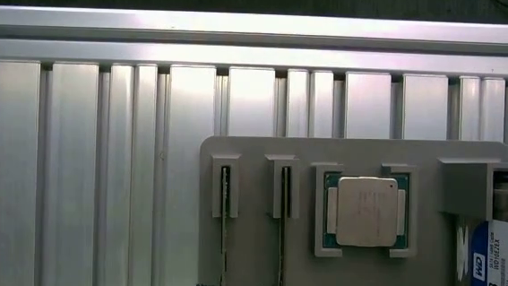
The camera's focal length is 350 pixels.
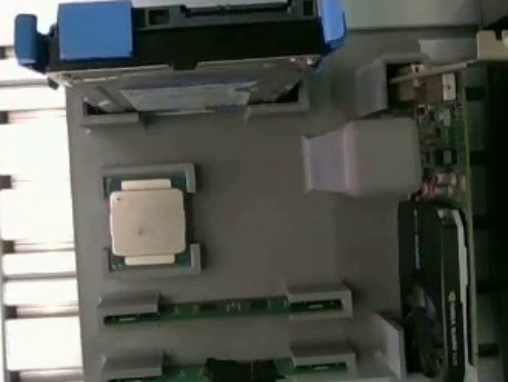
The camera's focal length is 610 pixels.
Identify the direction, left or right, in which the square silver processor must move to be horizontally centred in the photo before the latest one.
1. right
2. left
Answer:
2
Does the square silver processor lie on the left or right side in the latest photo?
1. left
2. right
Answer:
1
